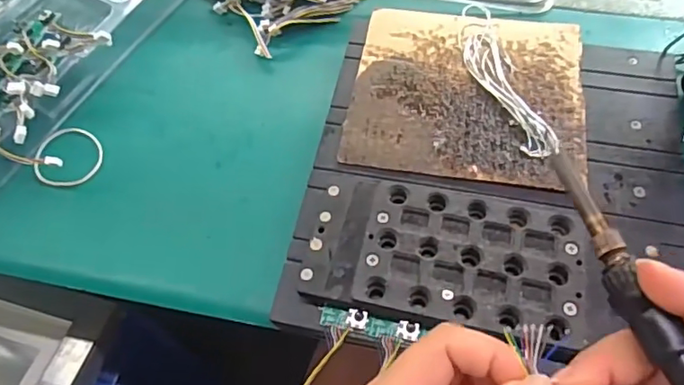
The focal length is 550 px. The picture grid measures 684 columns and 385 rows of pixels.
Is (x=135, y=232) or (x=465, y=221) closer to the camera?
(x=465, y=221)

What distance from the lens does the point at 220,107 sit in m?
0.45

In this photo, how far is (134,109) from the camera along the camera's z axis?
17.82 inches

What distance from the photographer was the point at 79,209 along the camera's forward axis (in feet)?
1.38

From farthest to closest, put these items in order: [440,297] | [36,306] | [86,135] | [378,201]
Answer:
1. [36,306]
2. [86,135]
3. [378,201]
4. [440,297]

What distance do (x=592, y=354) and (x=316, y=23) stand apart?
1.159 feet

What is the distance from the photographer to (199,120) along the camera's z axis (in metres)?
0.44

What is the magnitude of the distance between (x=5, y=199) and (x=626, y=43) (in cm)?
49.9

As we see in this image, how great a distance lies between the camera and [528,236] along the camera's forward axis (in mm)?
340

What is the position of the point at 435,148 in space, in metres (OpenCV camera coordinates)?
(0.066, -0.031, 0.383)

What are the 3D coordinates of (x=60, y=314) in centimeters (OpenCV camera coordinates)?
(-25.4, 10.8, 52.0)

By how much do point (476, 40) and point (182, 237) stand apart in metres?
0.27

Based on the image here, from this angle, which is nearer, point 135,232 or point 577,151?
point 577,151

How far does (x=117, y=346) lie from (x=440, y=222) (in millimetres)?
396

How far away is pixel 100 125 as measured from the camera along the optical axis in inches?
17.69

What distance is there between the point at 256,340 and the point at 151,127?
0.54m

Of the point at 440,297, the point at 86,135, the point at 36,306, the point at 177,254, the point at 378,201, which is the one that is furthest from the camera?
the point at 36,306

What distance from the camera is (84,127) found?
0.45 metres

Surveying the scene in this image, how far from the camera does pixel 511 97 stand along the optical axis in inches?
15.48

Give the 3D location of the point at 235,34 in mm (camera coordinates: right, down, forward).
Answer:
(-96, -142, 484)

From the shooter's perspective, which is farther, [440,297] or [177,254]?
[177,254]

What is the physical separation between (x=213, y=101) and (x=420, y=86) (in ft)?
0.56

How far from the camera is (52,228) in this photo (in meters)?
0.41
